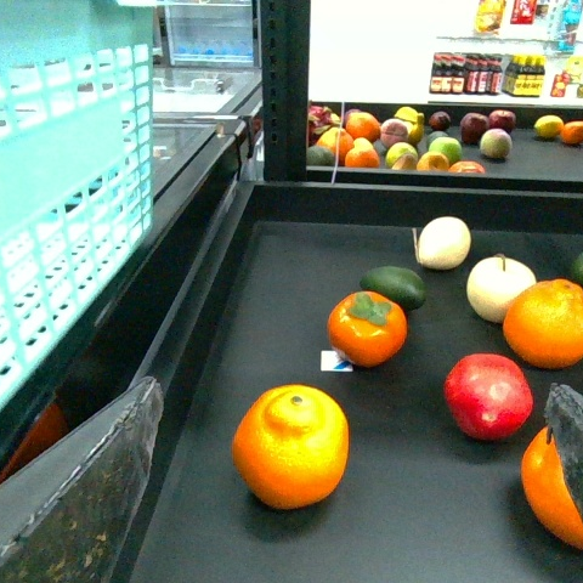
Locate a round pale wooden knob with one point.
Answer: Can't see any round pale wooden knob
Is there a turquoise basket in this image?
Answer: Yes
